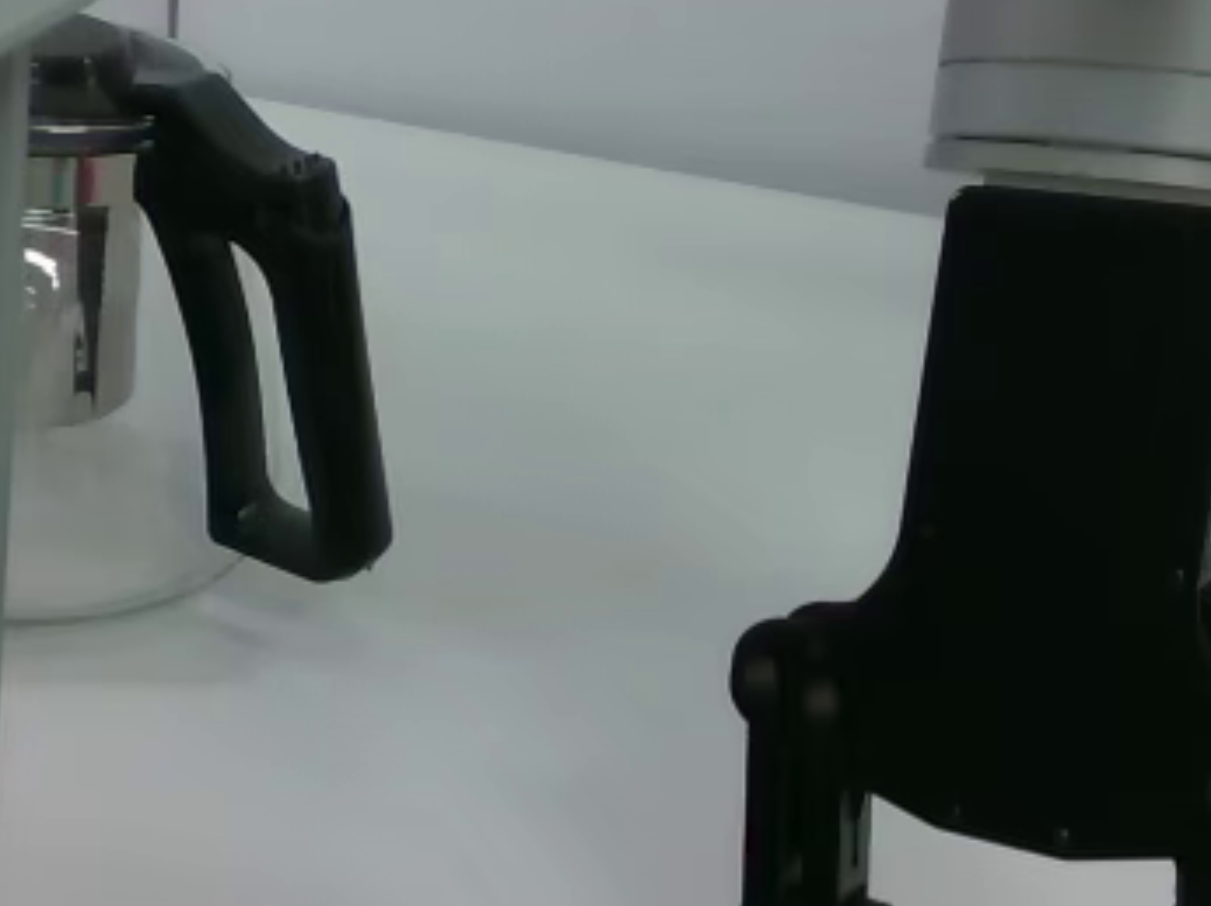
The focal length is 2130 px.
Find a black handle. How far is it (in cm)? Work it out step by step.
Position in the image: (222, 187)
Edges: (216, 76), (325, 578)
Apparent size = √((325 − 216)² + (578 − 76)²) = 514 px
Real size ≈ 10.7 cm
Depth = focal length × real size ÷ apparent size = 2130 × 10.7 ÷ 514 = 44.3 cm
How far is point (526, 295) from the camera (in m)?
0.671
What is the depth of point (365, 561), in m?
0.448
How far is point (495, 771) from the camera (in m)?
0.429
